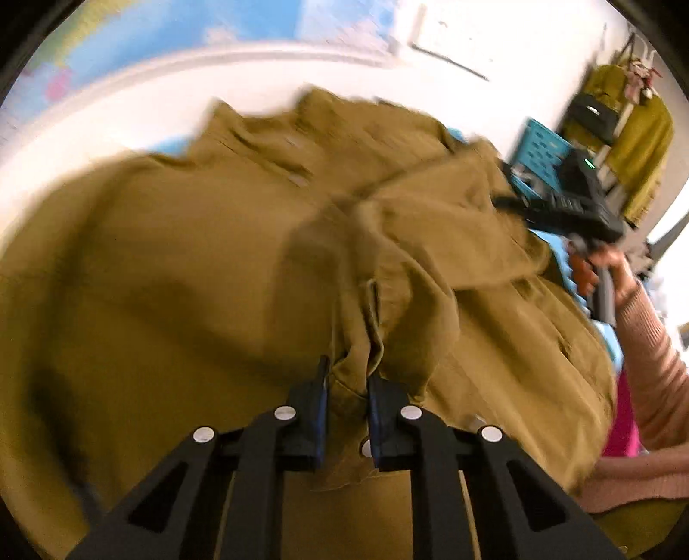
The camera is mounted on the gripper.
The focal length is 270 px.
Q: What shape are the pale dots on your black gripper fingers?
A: The pale dots are round.
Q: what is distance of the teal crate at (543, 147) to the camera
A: Roughly 52.1 centimeters from the viewpoint.
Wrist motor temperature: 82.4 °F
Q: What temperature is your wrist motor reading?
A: 82.4 °F
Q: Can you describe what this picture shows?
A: My black gripper is pinching part of an olive-brown garment spread out in front of me, while a person in a pink sleeve holds another black gripping device at the right, near a teal container and some hanging items.
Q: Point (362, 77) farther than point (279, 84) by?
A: Roughly 3.9 centimeters.
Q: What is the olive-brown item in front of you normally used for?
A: It is a garment, normally worn on the body as clothing.
